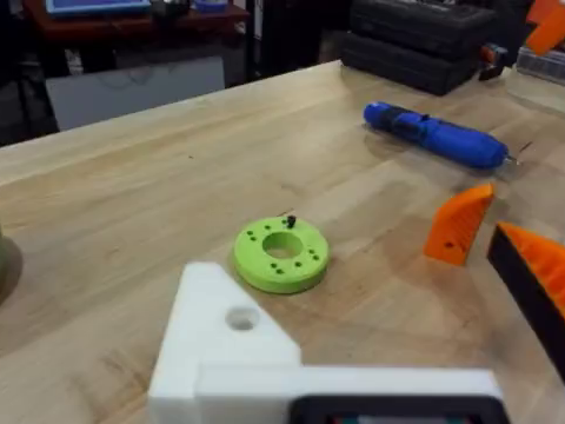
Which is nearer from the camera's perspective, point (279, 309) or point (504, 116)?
point (279, 309)

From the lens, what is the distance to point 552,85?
2.434 feet

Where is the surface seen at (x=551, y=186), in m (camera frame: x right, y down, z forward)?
(0.351, -0.033, 0.547)

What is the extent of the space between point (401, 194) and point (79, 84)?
1.323 meters

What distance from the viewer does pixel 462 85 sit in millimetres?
826

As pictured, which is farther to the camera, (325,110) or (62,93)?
(62,93)

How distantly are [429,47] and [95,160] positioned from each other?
57.8 cm

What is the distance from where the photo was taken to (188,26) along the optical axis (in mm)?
1505

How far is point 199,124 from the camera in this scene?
2.068 ft

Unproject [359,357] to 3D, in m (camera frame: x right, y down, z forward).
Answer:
(0.060, 0.114, 0.332)

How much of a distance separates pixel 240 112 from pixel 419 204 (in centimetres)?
31.9

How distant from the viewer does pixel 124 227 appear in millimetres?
440

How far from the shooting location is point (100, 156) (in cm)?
54.7

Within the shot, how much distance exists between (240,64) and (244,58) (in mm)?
35

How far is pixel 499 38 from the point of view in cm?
87.8

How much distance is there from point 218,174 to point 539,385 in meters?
0.388

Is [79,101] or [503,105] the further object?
[79,101]

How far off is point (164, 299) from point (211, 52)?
1.415m

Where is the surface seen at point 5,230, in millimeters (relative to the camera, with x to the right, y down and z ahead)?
(-271, 18, 429)

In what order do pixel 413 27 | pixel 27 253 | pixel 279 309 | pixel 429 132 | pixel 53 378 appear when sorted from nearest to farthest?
pixel 53 378, pixel 279 309, pixel 27 253, pixel 429 132, pixel 413 27

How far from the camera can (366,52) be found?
82.2 cm

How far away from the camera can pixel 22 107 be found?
2.236 meters

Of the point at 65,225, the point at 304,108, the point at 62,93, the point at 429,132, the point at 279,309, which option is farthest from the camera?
the point at 62,93
